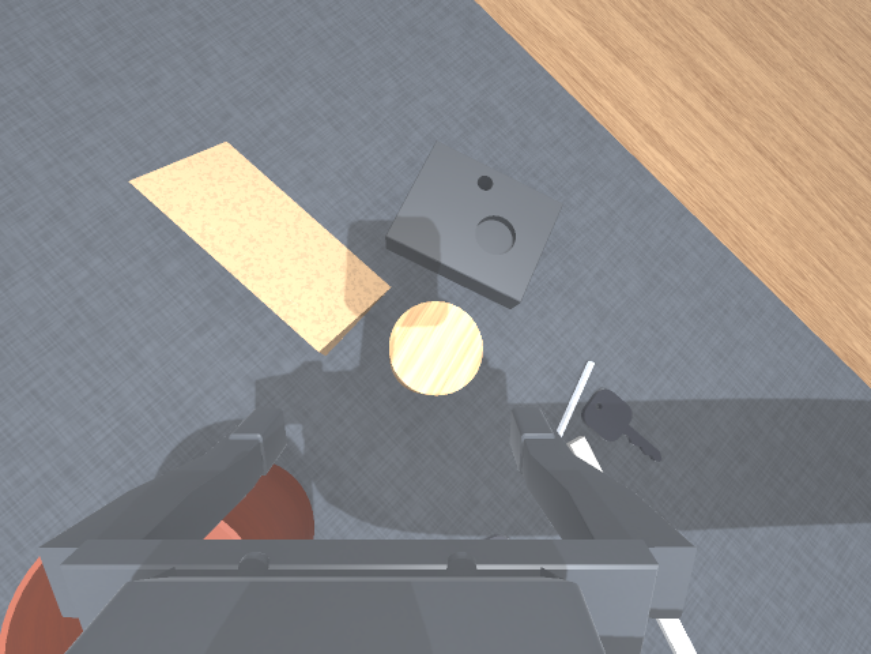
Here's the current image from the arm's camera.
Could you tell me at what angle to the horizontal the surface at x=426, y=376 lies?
0 degrees

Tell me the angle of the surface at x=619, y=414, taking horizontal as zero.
0 degrees

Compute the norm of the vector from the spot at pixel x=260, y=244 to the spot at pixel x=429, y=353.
4.2 inches

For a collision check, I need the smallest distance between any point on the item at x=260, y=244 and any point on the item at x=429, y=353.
0.8 inches

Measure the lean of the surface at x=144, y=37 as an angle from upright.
90 degrees

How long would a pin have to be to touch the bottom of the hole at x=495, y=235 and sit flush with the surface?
0.2 inches

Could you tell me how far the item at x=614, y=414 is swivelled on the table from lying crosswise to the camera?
40 degrees

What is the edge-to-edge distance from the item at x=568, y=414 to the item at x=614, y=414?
0.2 inches

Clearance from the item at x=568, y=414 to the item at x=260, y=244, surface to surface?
4.6 inches

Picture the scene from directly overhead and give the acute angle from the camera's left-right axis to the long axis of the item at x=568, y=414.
61 degrees

